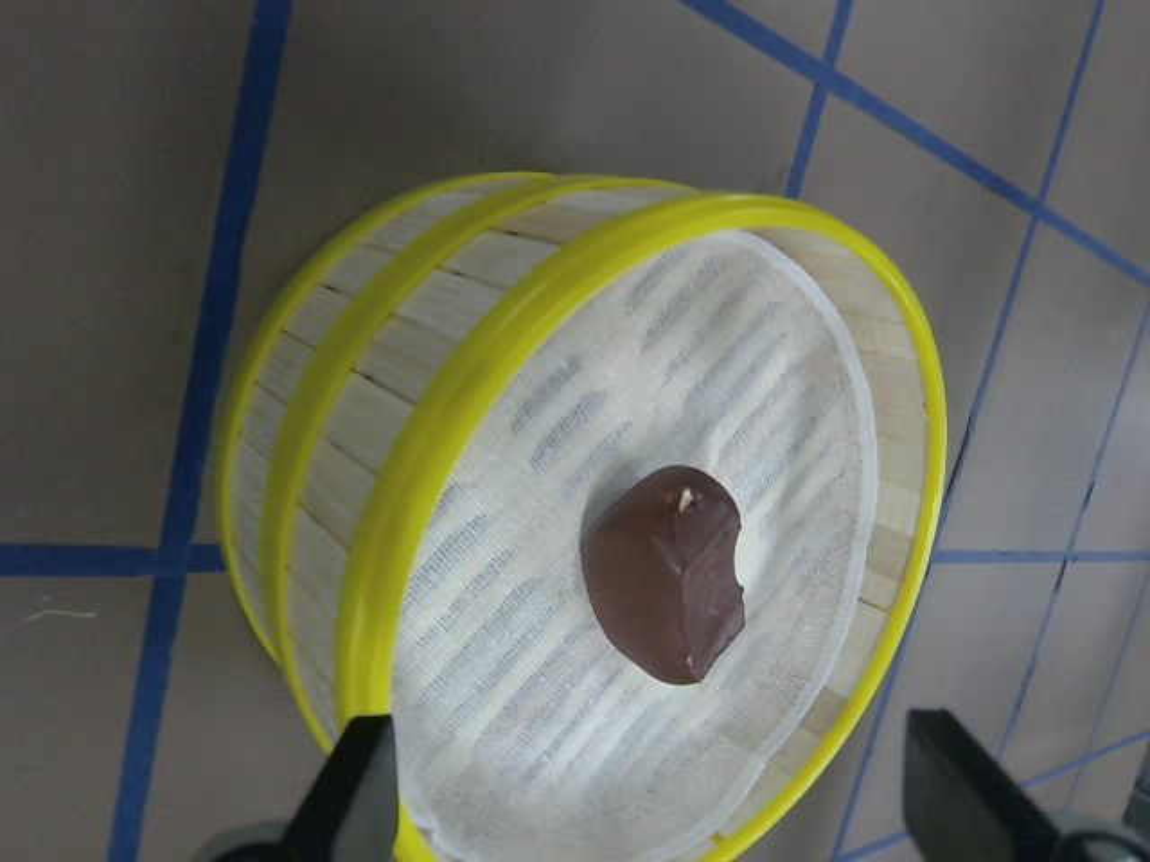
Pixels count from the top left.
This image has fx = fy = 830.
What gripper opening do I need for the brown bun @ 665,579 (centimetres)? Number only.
4.6
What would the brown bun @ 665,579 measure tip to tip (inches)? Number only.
2.6
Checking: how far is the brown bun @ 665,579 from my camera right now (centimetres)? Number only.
24.1
